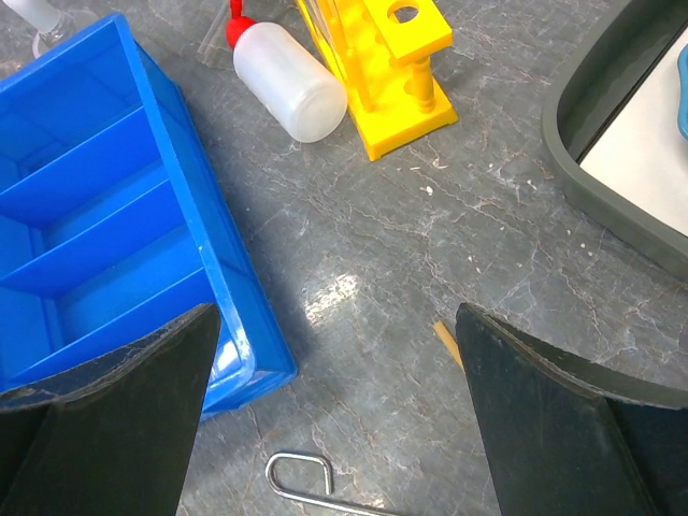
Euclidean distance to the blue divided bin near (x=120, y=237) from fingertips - 27.4 cm
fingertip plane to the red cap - 33.0 cm
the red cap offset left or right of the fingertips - Left 9.1 cm
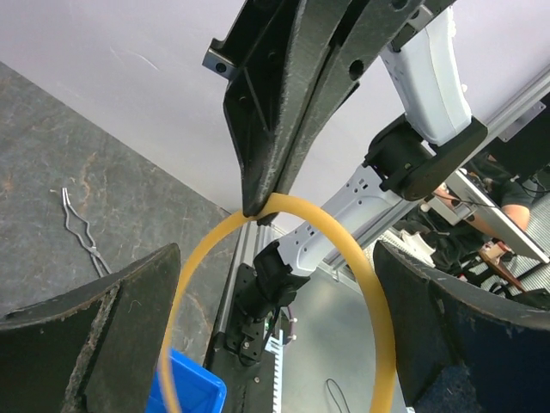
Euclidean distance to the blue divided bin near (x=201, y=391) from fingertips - 32.0 cm
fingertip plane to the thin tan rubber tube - 1.1 cm
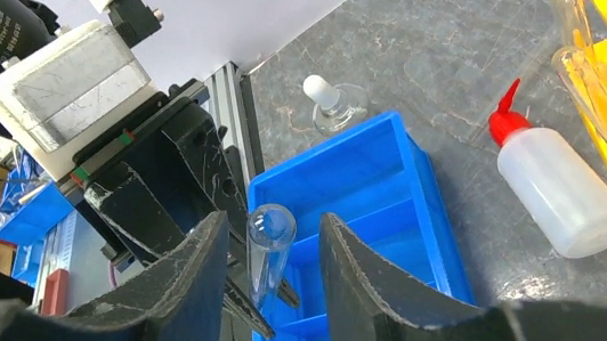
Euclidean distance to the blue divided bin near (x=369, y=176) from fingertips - 39.0 cm
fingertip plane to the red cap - 21.4 cm
